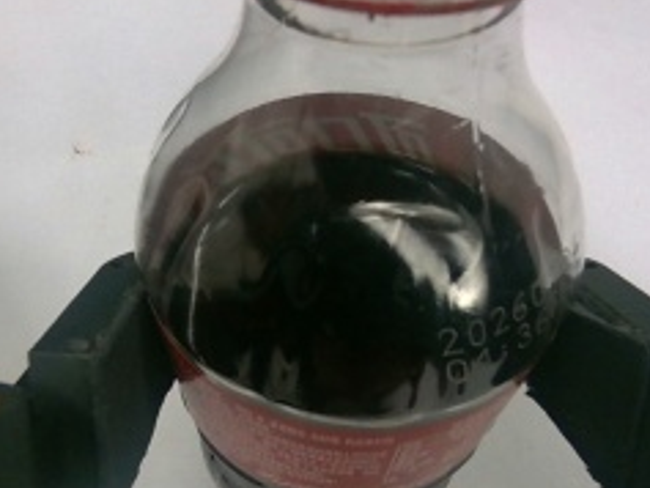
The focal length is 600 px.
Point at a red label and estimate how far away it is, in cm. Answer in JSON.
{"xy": [330, 464], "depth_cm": 8.1}
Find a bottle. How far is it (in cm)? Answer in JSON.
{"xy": [360, 234], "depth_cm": 6.7}
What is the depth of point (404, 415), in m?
0.072
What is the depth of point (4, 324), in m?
0.227
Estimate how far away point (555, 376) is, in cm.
9.1
